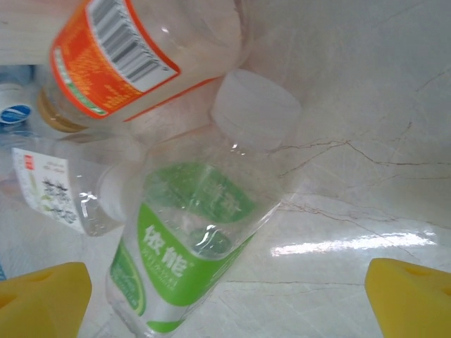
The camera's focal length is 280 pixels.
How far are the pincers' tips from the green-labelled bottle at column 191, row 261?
Around 2.9 cm
